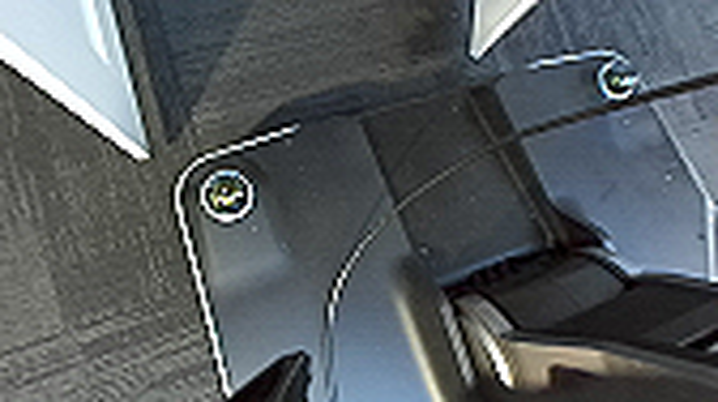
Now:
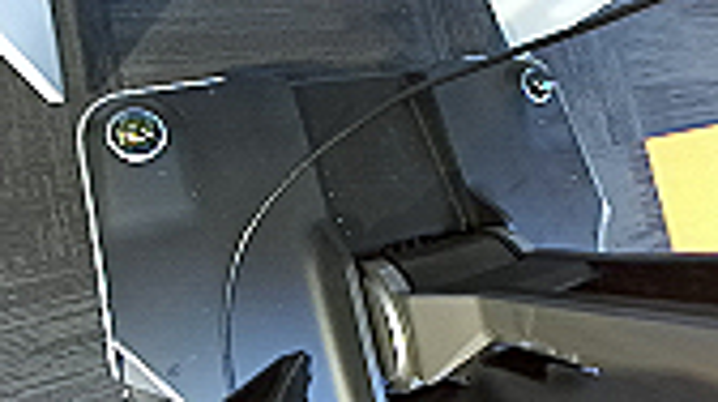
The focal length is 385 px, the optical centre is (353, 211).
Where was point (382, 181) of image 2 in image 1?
[460, 206]
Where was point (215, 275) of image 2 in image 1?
[314, 322]
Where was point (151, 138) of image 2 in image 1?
[241, 198]
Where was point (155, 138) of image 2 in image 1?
[244, 197]
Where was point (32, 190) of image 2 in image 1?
[130, 239]
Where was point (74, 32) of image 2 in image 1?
[150, 90]
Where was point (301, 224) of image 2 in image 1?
[388, 263]
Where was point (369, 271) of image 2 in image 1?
[465, 310]
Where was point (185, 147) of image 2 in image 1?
[271, 201]
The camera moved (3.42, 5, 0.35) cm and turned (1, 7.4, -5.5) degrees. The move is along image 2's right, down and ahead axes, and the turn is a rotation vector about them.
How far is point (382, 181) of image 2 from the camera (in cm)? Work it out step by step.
Same point in image 1: (460, 206)
Lens distortion: small
Corrected for the turn = (460, 206) rotated by (-1, -7.4, 5.5) degrees = (408, 220)
Parallax in y = 220 − 181 = 39 px
Pixels from centre = 220 − 211 = 9 px
Depth = (focal length × move down − pixels from centre × move ahead) / parallax = (385 × 5 − 9 × 0.35) / 39 = (1925 − 3.15) / 39 = 1921.85 / 39 = 49.3 cm
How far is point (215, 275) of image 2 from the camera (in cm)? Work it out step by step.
Same point in image 1: (314, 322)
Lens distortion: small
Corrected for the turn = (314, 322) rotated by (-1, -7.4, 5.5) degrees = (251, 325)
Parallax in y = 325 − 275 = 50 px
Pixels from centre = 325 − 211 = 114 px
Depth = (focal length × move down − pixels from centre × move ahead) / parallax = (385 × 5 − 114 × 0.35) / 50 = (1925 − 39.9) / 50 = 1885.1 / 50 = 37.7 cm
